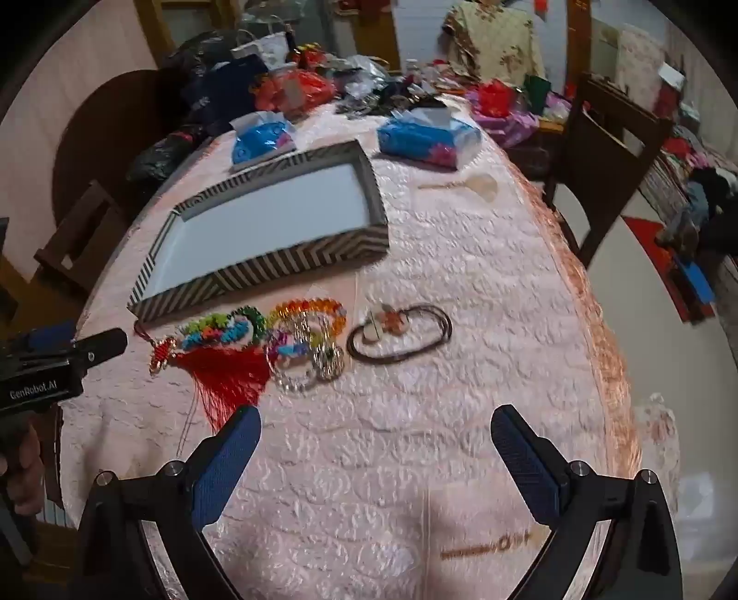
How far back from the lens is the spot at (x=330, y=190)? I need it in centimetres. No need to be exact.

35 cm

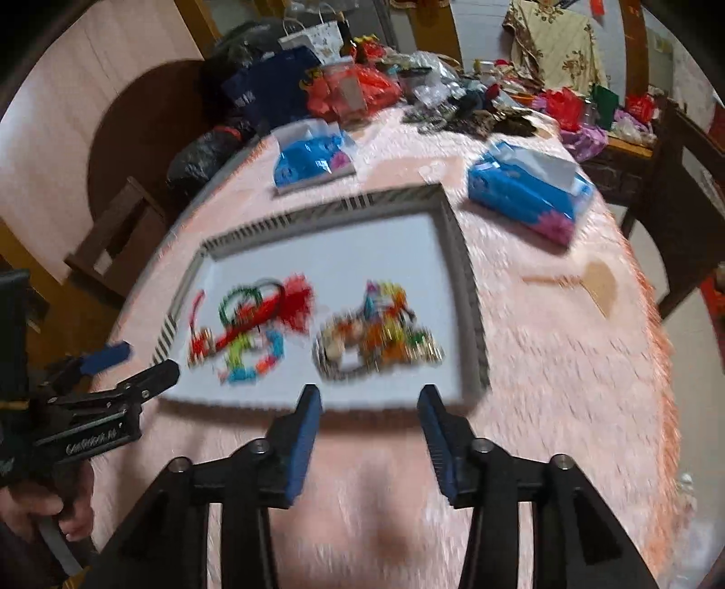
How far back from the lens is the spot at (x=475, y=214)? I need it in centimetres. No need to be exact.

28 cm

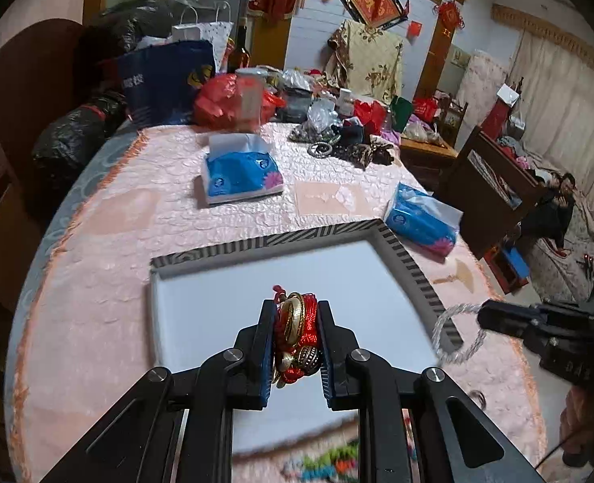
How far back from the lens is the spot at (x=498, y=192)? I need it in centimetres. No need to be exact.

64 cm

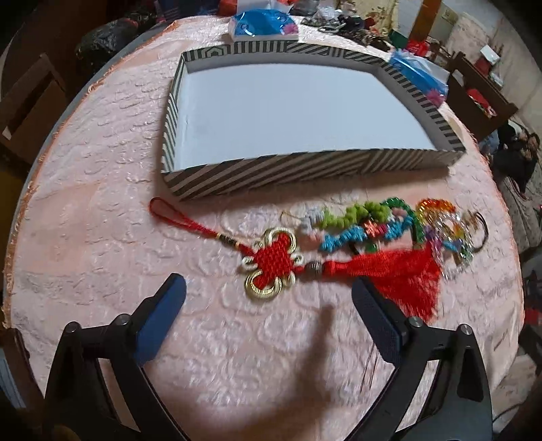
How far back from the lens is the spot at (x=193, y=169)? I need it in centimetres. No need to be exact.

12 cm

